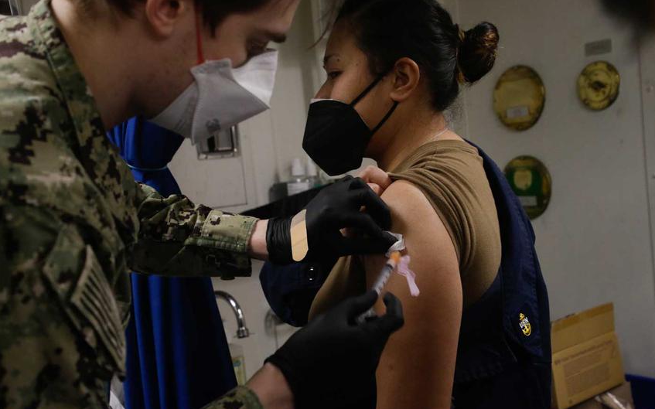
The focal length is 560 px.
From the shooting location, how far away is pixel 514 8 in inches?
90.5

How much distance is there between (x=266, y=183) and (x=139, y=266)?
4.34 feet

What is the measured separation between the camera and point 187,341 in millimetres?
1242

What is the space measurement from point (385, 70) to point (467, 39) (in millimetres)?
221

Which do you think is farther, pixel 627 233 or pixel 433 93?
pixel 627 233

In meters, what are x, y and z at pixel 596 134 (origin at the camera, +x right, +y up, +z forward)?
(1.04, 0.27, 2.15)

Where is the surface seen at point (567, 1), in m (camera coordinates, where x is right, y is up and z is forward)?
(0.92, 0.78, 2.15)

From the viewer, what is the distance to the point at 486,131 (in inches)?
99.1

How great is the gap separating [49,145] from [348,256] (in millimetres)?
618

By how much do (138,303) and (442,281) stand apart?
0.72 meters

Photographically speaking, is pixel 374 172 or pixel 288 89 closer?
pixel 374 172

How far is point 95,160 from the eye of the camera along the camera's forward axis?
72 cm

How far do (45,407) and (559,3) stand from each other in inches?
87.6

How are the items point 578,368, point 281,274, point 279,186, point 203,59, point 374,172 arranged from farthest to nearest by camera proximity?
point 279,186 → point 578,368 → point 281,274 → point 374,172 → point 203,59

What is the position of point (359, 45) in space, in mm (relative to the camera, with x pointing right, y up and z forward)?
(70, 351, 1228)

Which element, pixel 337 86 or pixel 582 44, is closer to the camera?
pixel 337 86

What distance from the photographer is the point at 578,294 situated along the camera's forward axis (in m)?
2.29

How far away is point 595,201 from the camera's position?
7.18 feet

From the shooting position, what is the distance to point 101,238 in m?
0.65

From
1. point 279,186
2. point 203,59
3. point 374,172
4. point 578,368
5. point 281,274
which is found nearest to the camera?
point 203,59

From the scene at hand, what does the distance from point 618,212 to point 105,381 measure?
203cm

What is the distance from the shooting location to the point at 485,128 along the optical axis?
99.2 inches

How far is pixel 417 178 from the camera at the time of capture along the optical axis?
40.2 inches
